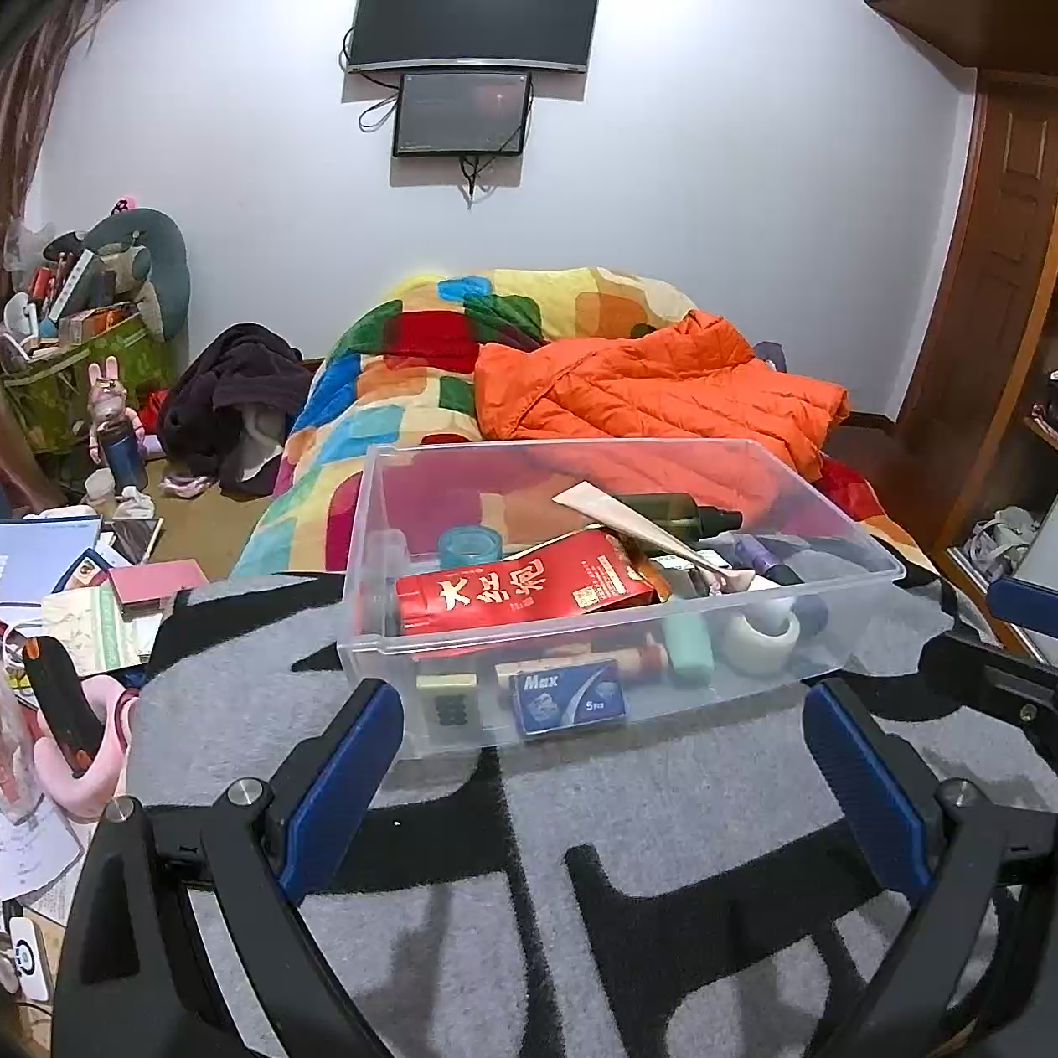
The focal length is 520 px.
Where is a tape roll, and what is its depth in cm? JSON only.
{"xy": [760, 639], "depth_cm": 21.9}
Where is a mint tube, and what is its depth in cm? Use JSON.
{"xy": [688, 654], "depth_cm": 20.8}
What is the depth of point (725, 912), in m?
0.152
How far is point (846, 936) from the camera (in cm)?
13.9
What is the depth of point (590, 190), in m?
1.411
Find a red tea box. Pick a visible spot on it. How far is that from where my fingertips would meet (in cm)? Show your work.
Where the fingertips would meet: pixel (603, 675), depth ≈ 13.1 cm
Red tea box: pixel (519, 591), depth ≈ 26.0 cm
Forward = object depth − fingertip depth = 26.0 − 13.1 = 12.9 cm
Right of the fingertips ≈ -4.3 cm
Down from the fingertips ≈ -0.9 cm
Straight-line distance = √(forward² + right² + down²) = √(12.9² + (-4.3)² + (-0.9)²) = 13.6 cm
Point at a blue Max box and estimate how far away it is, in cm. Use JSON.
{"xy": [570, 698], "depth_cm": 20.0}
